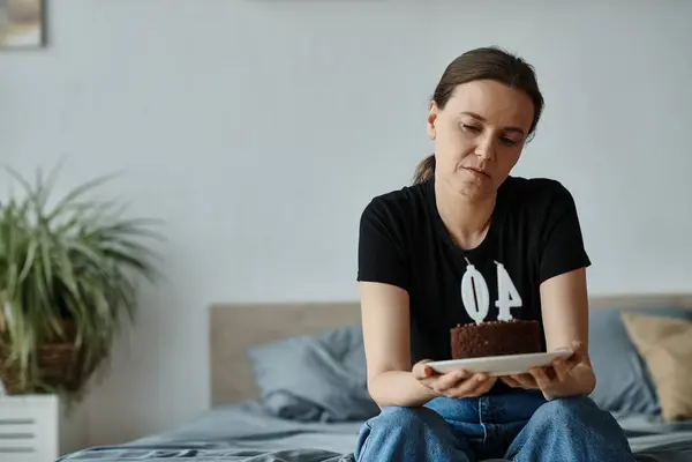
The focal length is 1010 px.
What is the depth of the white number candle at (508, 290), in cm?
179.0
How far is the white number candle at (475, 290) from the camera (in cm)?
178.8
